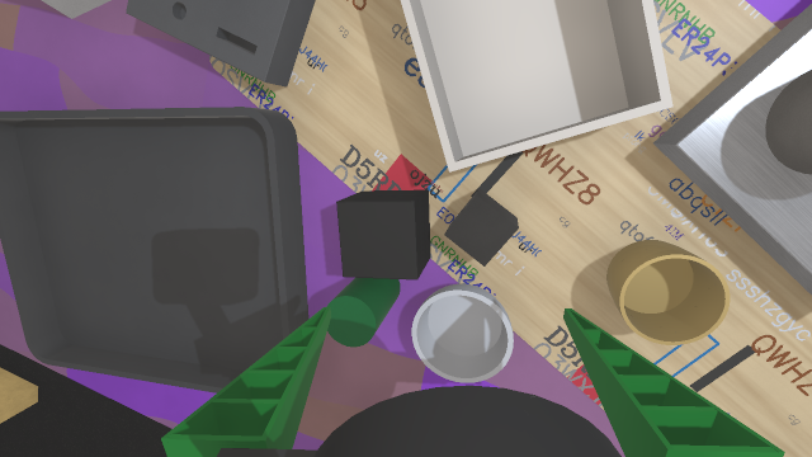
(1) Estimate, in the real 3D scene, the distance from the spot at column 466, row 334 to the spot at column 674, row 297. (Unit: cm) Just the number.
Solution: 12.6
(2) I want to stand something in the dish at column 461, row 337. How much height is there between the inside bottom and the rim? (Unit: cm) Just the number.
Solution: 2.0
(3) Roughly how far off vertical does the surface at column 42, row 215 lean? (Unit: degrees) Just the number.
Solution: 90
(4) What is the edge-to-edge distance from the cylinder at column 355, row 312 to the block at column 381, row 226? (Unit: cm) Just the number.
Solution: 0.7
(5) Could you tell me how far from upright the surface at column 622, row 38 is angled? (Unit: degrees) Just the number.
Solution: 0
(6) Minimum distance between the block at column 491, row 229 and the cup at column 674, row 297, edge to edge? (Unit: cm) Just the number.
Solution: 6.0
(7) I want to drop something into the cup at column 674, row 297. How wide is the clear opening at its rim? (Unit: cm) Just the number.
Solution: 4.6
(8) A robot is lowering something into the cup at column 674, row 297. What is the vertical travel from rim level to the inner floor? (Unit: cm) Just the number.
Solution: 3.1
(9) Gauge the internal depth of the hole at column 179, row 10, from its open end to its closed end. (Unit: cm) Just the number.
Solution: 0.7
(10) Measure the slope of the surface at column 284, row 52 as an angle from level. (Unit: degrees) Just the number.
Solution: 90
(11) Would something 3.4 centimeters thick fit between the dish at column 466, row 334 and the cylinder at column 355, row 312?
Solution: No
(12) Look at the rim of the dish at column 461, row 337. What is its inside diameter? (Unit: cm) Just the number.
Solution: 5.7
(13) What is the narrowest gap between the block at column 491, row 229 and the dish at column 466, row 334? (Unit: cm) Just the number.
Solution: 2.0
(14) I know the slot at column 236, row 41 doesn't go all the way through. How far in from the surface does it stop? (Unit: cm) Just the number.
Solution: 1.1
